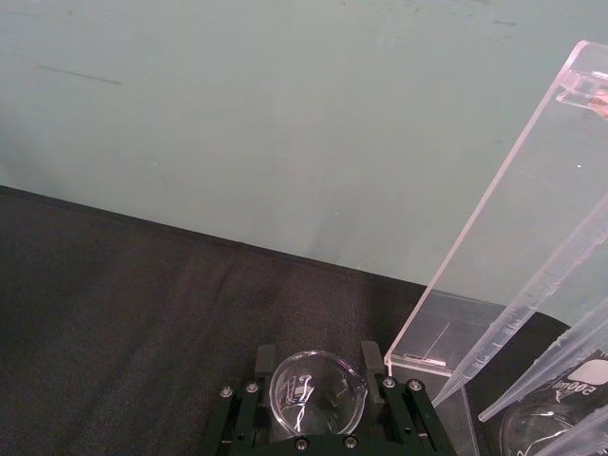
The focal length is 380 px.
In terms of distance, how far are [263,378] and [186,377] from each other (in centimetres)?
8.4

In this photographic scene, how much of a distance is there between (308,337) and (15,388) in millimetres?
155

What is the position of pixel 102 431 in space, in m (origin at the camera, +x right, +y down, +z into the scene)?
(-0.095, 0.097, 0.176)

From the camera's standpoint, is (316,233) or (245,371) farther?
(316,233)

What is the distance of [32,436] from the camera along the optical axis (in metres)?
0.17

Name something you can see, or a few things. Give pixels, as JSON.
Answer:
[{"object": "small clear beaker", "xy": [313, 391]}, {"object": "stand", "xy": [494, 247]}]

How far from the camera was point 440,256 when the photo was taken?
62.0cm

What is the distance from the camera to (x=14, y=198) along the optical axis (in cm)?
27.8

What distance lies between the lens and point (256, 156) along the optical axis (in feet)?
1.79

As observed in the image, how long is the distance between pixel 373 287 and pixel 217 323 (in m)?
0.12

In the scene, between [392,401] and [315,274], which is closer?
[392,401]

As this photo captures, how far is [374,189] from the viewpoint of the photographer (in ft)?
1.81

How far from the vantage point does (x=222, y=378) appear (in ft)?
0.67

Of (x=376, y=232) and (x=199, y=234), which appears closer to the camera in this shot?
(x=199, y=234)

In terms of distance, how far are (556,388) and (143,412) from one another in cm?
23.2

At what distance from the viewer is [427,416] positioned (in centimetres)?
12.1

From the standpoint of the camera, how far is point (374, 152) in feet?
1.67

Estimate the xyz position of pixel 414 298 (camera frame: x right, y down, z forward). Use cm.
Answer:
(8.4, 5.2, 27.9)
